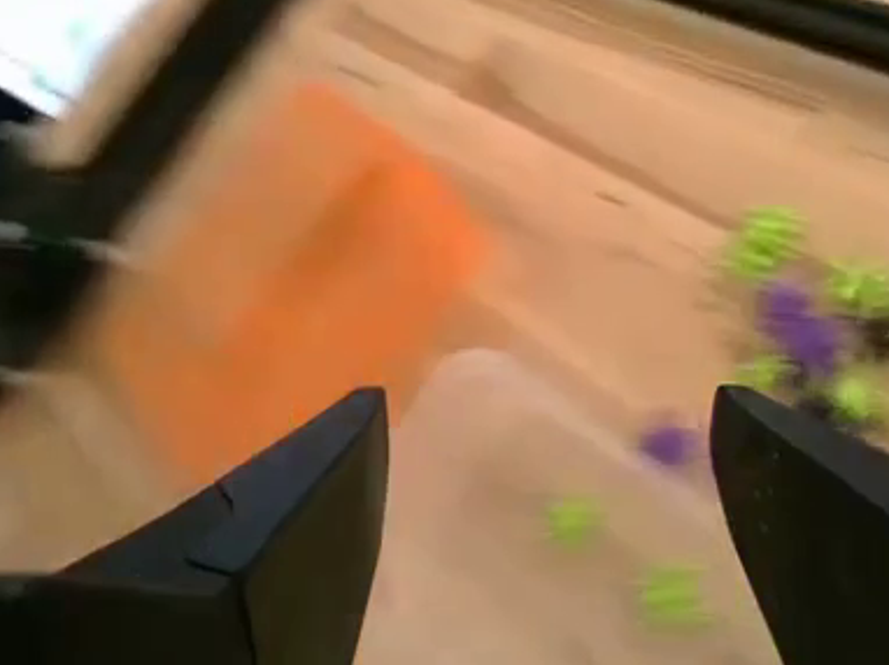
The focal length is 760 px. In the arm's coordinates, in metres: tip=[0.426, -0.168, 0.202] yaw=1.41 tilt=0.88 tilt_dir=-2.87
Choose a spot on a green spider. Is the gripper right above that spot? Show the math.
Green spider: pixel (669, 587)
Spot straight below the gripper: (773, 542)
Gap right in the image ~ -0.041 m
Gap up in the image ~ -0.015 m
Image right, in the arm's axes = (cos(yaw), sin(yaw)) = (cos(1.41), sin(1.41)) = (0.160, 0.987)
Image up, in the arm's axes = (-sin(yaw), cos(yaw)) = (-0.987, 0.160)
Move = gap right * image right + gap up * image up = -0.041 * (0.160, 0.987) + (-0.015) * (-0.987, 0.160) = (0.008, -0.043) m
New position = tip + move = (0.426, -0.168) + (0.008, -0.043) = (0.434, -0.211) m
Length of the move = sqrt(0.008**2 + (-0.043)**2) = 0.044 m
Lined up (within 0.02 m)? 0.044 >= 0.02, so no
